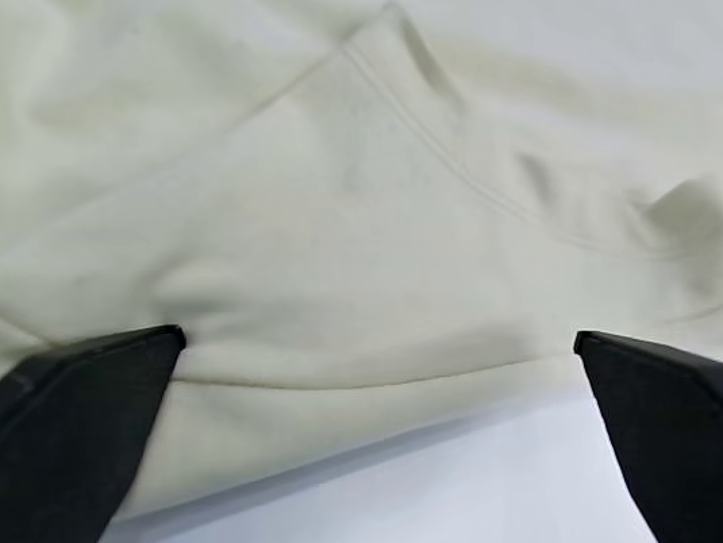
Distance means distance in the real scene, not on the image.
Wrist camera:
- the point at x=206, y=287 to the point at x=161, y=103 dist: 0.05 metres.
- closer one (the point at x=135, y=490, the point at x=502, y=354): The point at x=135, y=490.
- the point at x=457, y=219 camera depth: 0.12 metres.
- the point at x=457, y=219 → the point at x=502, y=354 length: 0.04 metres.
